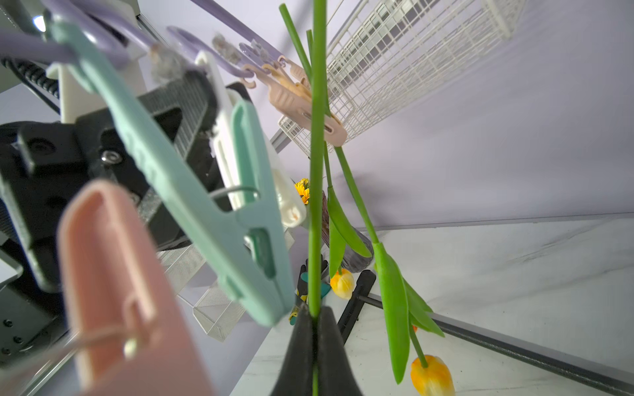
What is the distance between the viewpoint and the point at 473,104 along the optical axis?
1.090 ft

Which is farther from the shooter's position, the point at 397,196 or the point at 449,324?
the point at 397,196

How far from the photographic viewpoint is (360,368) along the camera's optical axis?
1.336 feet

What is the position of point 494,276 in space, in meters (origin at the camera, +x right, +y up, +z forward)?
(0.289, -0.124, 0.353)

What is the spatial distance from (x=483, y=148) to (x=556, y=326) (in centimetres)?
24.0

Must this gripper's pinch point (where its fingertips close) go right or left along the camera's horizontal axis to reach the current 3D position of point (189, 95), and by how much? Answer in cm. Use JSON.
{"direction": "left", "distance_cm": 4.4}

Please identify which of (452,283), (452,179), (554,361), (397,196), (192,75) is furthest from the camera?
(397,196)

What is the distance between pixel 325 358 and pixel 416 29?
0.369 metres

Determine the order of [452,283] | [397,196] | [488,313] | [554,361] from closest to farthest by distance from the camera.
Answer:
[554,361] → [488,313] → [452,283] → [397,196]

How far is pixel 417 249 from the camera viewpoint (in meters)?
0.507

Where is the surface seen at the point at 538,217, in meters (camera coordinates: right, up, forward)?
(0.381, -0.039, 0.376)

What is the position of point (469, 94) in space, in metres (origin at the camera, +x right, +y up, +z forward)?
(0.230, 0.136, 0.327)

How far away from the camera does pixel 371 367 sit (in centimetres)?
39.6

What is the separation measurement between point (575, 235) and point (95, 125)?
0.523 m

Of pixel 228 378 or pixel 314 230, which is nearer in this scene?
pixel 314 230

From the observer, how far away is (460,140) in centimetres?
37.8

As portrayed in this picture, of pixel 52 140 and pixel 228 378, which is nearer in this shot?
pixel 52 140

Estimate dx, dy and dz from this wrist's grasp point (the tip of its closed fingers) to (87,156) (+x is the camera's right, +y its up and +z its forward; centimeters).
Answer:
(-10.3, 6.6, 0.5)

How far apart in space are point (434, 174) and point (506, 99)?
0.173 metres

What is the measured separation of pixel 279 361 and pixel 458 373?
0.437 meters

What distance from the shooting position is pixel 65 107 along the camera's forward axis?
0.386ft

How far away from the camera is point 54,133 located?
0.322ft

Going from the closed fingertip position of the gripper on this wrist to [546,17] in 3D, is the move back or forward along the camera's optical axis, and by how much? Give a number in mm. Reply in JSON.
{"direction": "forward", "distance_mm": 142}

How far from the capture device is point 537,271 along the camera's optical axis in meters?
0.318

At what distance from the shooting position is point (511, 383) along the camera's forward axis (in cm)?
26.1

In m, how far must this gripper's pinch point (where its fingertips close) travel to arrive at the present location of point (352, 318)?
0.454
